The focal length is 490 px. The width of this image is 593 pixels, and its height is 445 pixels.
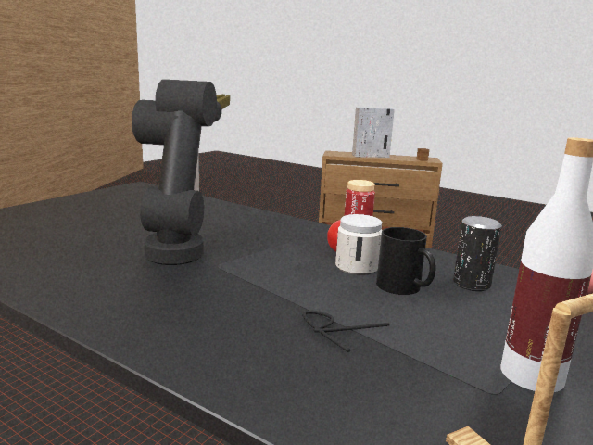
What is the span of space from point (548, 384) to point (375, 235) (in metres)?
0.507

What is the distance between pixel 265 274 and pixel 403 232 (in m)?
0.262

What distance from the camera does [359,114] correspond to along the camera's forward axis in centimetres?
220.5

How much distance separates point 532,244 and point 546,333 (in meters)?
0.106

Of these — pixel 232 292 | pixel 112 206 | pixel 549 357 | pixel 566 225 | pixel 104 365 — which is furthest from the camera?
pixel 112 206

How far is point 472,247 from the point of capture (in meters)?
0.852

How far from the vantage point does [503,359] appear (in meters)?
0.635

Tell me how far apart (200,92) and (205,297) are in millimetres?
386

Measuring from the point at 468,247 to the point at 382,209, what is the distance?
1.433 m

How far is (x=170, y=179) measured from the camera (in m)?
0.925

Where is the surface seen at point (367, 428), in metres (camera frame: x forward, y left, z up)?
(0.525, -0.076, -0.220)

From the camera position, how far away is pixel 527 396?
1.940ft

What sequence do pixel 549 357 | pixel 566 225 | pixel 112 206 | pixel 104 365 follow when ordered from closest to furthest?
1. pixel 549 357
2. pixel 566 225
3. pixel 104 365
4. pixel 112 206

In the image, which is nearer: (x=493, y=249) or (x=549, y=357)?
(x=549, y=357)

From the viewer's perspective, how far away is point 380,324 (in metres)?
0.733

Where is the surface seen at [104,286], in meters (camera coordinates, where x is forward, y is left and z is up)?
(0.826, 0.323, -0.108)

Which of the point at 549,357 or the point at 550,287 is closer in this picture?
the point at 549,357

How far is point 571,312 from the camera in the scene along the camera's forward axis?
1.278ft

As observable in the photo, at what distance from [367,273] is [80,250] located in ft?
1.858

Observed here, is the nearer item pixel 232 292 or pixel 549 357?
pixel 549 357

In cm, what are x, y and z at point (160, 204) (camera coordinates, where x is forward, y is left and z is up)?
(91.2, 25.1, 3.3)

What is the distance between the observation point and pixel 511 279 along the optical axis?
93.6cm

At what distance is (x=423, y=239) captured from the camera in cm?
82.8
